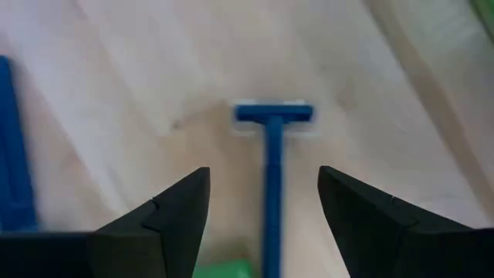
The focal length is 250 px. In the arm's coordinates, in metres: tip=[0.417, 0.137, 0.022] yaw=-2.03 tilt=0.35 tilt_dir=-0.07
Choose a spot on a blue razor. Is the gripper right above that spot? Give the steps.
Blue razor: pixel (272, 154)
Spot straight below the gripper: (271, 171)
Error right in the image ≈ 0.000 m
Error up in the image ≈ 0.009 m
Image right, in the arm's axes = (cos(yaw), sin(yaw)) = (cos(-2.03), sin(-2.03)) = (-0.443, -0.896)
Image up, in the arm's axes = (-sin(yaw), cos(yaw)) = (0.896, -0.443)
Move = error right × image right + error up × image up = 0.000 × (-0.443, -0.896) + 0.009 × (0.896, -0.443) = (0.008, -0.004) m
New position = tip + move = (0.417, 0.137) + (0.008, -0.004) = (0.425, 0.133) m
Distance to move = √(0.008² + (-0.004)²) = 0.009 m
Lined up (within 0.02 m)? 0.009 < 0.02, so yes
